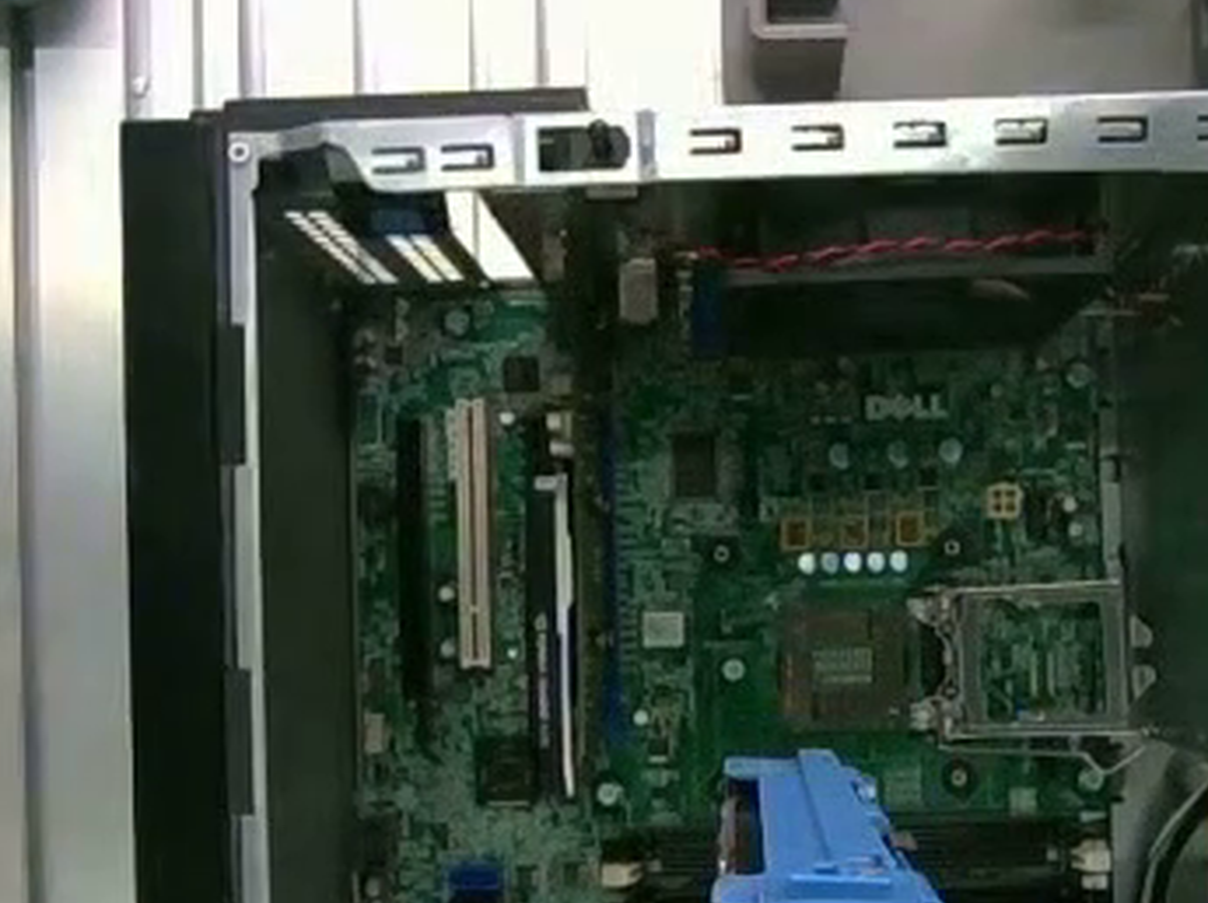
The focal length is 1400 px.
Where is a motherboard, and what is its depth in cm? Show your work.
Pixel: (653, 554)
Endpoints: (360, 654), (1127, 644)
Size in pixels = sqrt((1127 - 360)**2 + (654 - 644)**2) = 767 px
Real size ~ 24.5 cm
Distance from the camera = focal length * real size / size in pixels = 1400 * 24.5 / 767 = 44.7 cm
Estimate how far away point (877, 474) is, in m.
0.453
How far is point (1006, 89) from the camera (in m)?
0.472
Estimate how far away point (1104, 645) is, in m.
0.440
